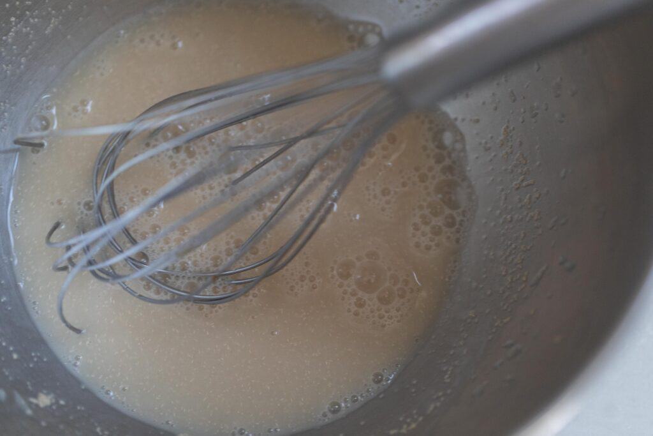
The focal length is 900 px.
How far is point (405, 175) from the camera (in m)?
0.299
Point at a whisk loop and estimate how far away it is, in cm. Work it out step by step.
Position in the image: (245, 184)
Edges: (55, 268), (381, 90)
Span in pixels = sqrt((381 - 55)**2 + (268 - 90)**2) = 371 px
Physical span ~ 11.5 cm
Distance from the camera = focal length * physical span / span in pixels = 900 * 11.5 / 371 = 27.9 cm
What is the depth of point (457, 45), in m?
0.204
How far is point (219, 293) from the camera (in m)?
0.292
